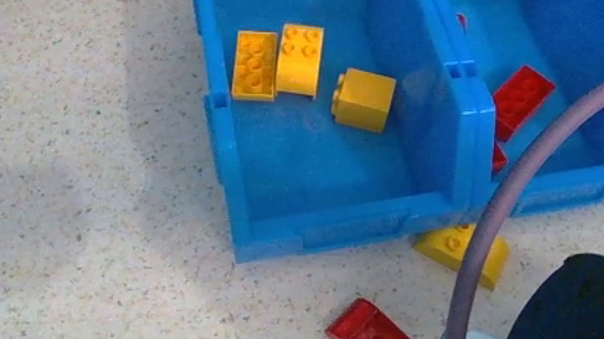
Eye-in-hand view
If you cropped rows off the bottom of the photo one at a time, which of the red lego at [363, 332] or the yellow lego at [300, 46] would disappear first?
the red lego

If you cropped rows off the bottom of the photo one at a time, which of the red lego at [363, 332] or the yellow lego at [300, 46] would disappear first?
the red lego

